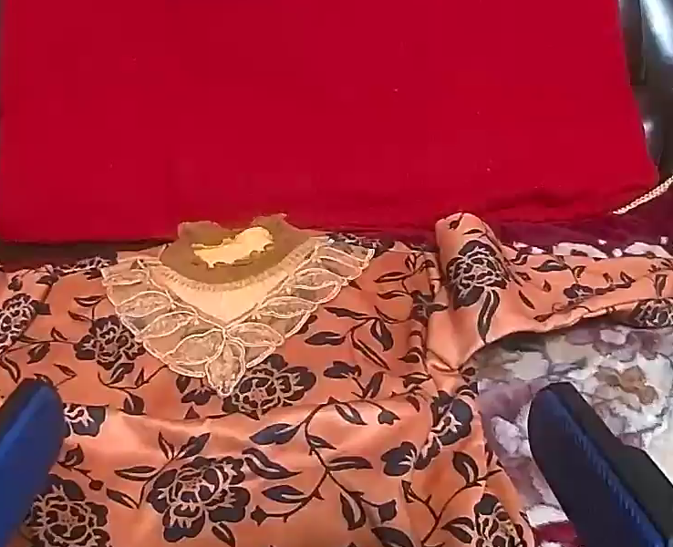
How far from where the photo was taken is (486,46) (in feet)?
1.67

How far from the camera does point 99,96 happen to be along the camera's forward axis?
49.9 cm

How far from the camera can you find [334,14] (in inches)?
19.68

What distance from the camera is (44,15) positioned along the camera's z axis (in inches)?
19.05

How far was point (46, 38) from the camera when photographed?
19.20 inches

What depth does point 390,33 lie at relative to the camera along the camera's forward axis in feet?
1.66

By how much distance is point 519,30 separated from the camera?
509 millimetres

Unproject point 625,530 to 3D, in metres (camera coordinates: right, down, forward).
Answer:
(0.044, 0.040, 0.069)

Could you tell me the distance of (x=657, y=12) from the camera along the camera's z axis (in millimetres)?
523

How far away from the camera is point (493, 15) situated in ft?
1.66
